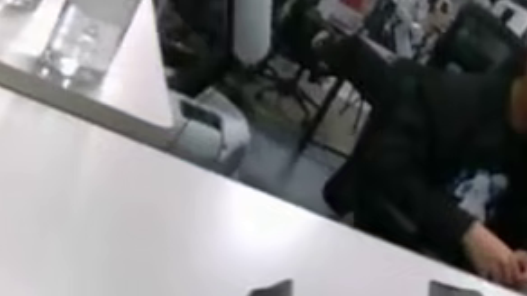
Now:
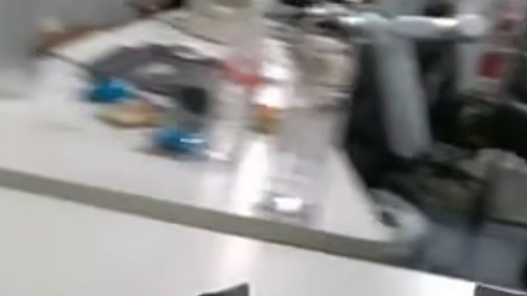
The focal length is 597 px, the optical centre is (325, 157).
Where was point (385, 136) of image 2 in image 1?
[231, 38]
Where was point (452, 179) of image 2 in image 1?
[292, 98]
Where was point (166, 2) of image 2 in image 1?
out of view
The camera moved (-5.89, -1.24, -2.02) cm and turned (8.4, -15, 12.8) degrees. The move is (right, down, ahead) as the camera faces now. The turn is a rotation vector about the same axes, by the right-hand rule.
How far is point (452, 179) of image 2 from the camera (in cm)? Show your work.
In image 1: (292, 98)
Lens distortion: small
With the camera's turn undone = (292, 98) rotated by (-8.4, 15, -12.8) degrees = (446, 176)
Shift in x = 446 - 452 = -6 px, too small to triangulate
Depth by eye ≈ 426.0 cm
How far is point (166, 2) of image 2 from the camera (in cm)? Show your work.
In image 1: out of view, so can't triangulate
Depth by eye ≈ 490.6 cm
